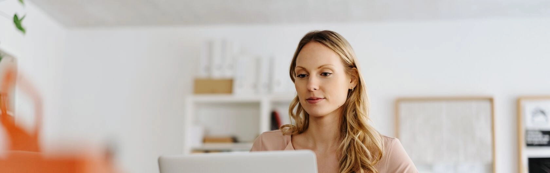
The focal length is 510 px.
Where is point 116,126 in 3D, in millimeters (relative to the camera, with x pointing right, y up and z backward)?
(-1319, -331, -4219)

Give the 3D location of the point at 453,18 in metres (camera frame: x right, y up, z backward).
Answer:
(1.39, 0.53, -3.96)

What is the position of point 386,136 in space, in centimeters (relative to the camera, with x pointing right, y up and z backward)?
(32, -14, -144)

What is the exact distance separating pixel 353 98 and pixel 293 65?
0.69 feet

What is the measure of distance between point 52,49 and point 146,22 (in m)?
0.78

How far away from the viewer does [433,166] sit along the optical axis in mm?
3838

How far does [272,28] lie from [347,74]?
108 inches

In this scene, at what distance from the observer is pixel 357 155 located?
1338mm

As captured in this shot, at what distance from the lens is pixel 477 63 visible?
12.9 ft

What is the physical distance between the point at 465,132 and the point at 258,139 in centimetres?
269

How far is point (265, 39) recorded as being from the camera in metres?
4.15

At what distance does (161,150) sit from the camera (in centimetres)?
414

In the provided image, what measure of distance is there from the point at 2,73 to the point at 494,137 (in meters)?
3.96

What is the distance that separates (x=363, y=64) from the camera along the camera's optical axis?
13.2 feet

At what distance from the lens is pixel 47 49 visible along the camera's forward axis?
4.01 metres

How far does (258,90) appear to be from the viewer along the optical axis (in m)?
3.80

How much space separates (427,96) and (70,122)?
2.94 m

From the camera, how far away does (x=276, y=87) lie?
3.80 meters
